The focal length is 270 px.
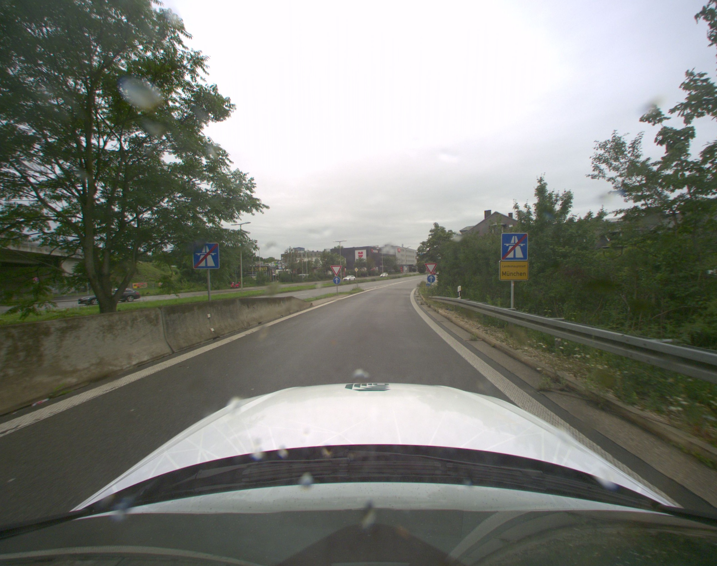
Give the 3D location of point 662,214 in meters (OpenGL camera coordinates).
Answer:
(7.01, 1.56, -6.29)

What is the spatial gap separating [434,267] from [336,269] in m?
9.26

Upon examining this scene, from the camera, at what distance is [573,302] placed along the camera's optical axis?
775 centimetres

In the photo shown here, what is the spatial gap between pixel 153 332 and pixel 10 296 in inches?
289

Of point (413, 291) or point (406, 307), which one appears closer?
point (406, 307)

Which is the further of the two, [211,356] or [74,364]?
[211,356]

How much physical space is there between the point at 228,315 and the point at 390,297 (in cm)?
1642

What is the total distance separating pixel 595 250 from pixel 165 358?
1139cm

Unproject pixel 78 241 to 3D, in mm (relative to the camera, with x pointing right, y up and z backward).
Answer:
(-9745, 1358, -9187)

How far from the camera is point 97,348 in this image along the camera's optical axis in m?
4.33

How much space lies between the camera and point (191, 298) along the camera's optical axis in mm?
25729

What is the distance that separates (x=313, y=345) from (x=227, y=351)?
1.86 m

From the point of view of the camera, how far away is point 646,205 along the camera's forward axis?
241 inches

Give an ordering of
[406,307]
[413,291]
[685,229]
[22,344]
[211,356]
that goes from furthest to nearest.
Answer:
[413,291] > [406,307] > [685,229] > [211,356] > [22,344]

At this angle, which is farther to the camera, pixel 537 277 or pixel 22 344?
pixel 537 277

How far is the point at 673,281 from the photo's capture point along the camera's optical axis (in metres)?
6.36

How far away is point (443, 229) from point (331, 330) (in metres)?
19.4

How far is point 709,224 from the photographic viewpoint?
582cm

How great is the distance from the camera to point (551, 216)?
31.4ft

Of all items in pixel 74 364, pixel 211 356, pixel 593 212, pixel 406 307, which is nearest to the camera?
pixel 74 364

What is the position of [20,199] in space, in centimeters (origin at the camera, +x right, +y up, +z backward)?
(-1142, 269, -891)

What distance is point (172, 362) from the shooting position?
505 cm

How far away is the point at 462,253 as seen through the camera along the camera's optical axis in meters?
16.8
